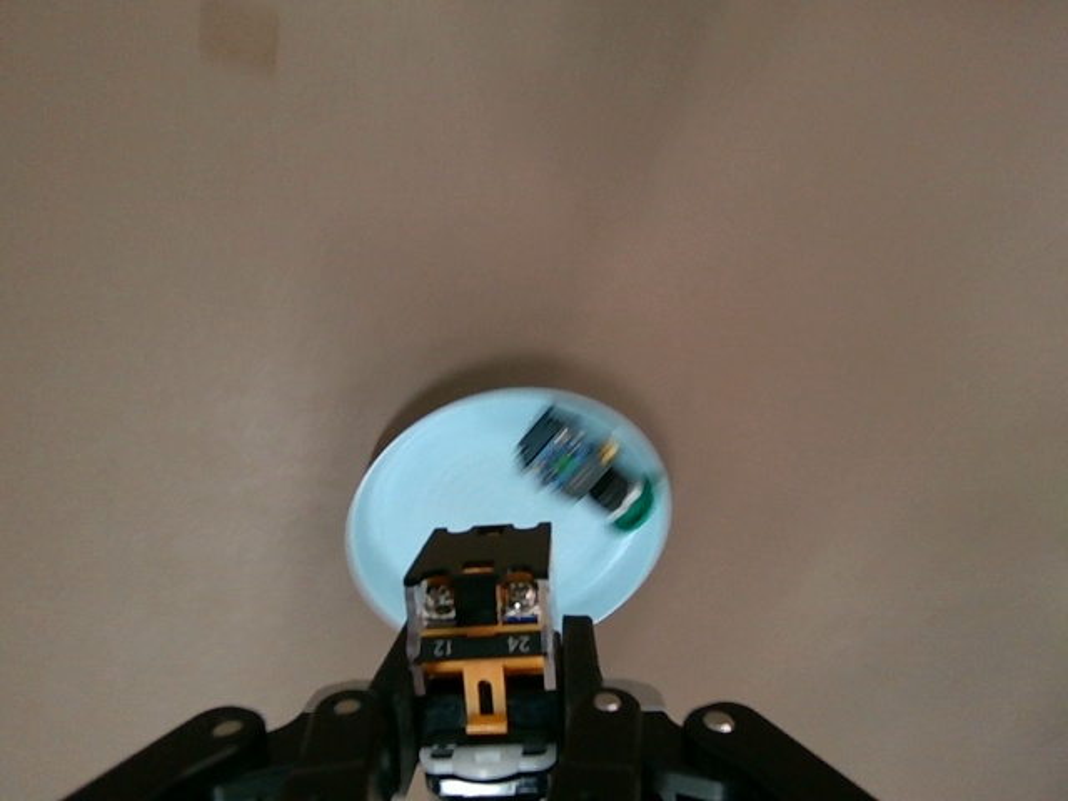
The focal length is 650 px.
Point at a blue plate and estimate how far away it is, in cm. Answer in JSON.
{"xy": [392, 519], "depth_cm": 37.4}
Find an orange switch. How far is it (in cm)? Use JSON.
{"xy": [481, 621], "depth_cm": 13.1}
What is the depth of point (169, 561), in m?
0.369
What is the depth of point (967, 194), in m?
0.340
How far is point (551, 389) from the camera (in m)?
0.354
